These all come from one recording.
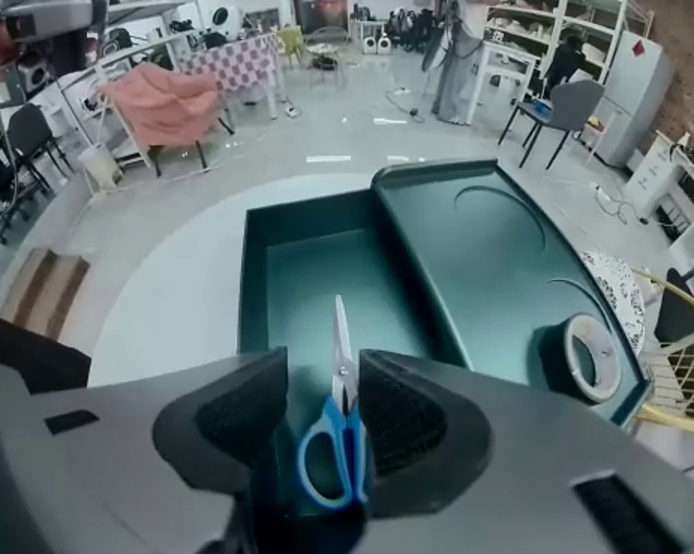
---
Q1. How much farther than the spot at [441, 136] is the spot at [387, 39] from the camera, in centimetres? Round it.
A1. Approximately 181 centimetres

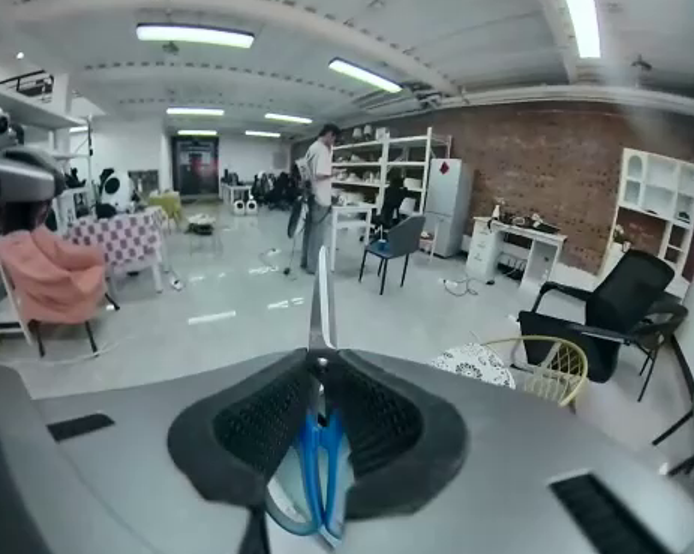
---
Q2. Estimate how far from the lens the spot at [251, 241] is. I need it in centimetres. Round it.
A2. Approximately 363 centimetres

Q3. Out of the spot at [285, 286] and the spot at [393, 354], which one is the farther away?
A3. The spot at [285, 286]

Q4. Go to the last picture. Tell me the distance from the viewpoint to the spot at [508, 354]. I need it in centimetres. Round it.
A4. Approximately 168 centimetres

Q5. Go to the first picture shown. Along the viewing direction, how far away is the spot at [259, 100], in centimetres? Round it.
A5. Approximately 220 centimetres

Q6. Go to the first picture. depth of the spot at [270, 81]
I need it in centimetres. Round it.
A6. Approximately 148 centimetres

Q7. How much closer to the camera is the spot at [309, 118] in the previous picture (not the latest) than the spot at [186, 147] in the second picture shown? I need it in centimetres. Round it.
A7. 261 centimetres

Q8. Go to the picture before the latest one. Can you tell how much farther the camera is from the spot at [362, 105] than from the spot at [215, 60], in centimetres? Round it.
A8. Approximately 80 centimetres

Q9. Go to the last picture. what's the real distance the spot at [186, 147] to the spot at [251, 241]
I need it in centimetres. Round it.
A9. Approximately 387 centimetres

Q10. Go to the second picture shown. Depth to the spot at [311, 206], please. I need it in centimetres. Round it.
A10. Approximately 244 centimetres

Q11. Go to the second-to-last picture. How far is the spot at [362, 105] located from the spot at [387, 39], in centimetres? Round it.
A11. Approximately 392 centimetres

